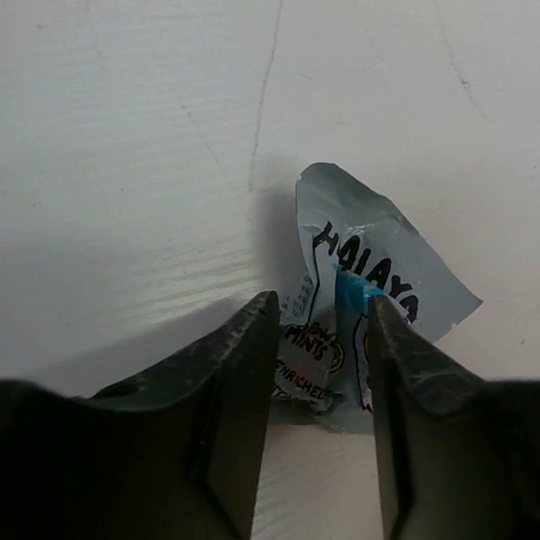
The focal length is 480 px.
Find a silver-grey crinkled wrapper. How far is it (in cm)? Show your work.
Location: (363, 249)
Edge pixels: (277, 360), (407, 221)
Apparent span = √((407 - 277)² + (360 - 221)²) = 190 px
True span ≈ 6.2 cm
Distance = focal length × true span / apparent span = 480 × 6.2 / 190 = 15.7 cm
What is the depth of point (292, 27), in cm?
18.9
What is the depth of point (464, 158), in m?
0.22
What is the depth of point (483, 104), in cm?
23.1
